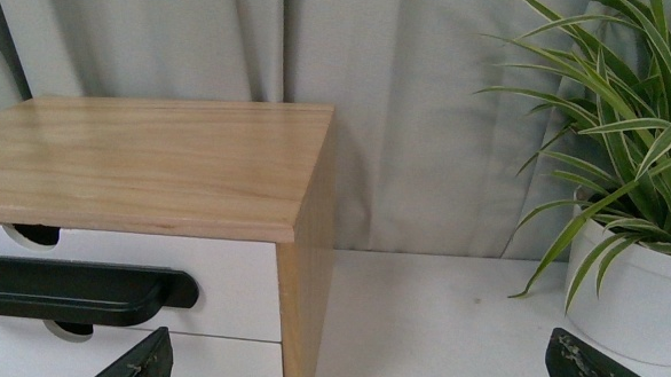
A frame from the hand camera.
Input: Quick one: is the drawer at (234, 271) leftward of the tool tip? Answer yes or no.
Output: Yes.
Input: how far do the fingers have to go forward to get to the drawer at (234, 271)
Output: 156 mm.
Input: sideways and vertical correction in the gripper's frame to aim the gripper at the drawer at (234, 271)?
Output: Left by 57 mm, then down by 89 mm.
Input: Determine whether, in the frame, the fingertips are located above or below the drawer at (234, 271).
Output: Below.
